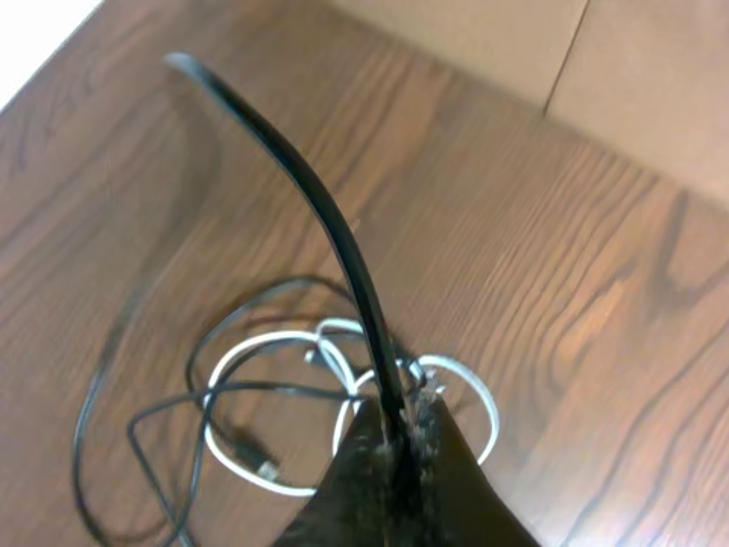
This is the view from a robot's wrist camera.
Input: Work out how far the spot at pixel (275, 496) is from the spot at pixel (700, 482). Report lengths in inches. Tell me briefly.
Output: They're about 11.3 in apart.
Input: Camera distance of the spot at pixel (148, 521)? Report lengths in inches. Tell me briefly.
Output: Its depth is about 13.8 in.
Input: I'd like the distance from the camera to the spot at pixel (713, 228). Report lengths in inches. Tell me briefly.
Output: Estimated at 14.0 in.
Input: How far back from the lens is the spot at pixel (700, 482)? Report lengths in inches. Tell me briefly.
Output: It's about 12.3 in away.
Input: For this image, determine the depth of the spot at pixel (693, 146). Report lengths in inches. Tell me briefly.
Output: Looks like 12.9 in.
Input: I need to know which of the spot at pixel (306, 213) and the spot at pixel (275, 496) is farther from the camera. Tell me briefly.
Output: The spot at pixel (306, 213).
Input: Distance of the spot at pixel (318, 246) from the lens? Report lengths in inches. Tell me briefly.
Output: I'd estimate 15.4 in.
